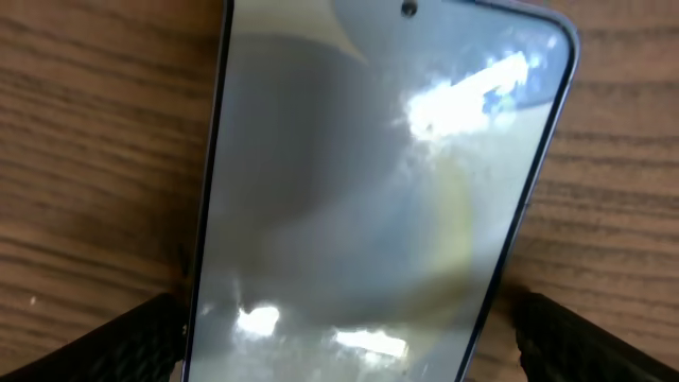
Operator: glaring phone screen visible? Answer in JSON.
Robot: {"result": true}
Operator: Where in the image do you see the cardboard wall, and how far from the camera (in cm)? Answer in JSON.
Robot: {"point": null, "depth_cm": null}
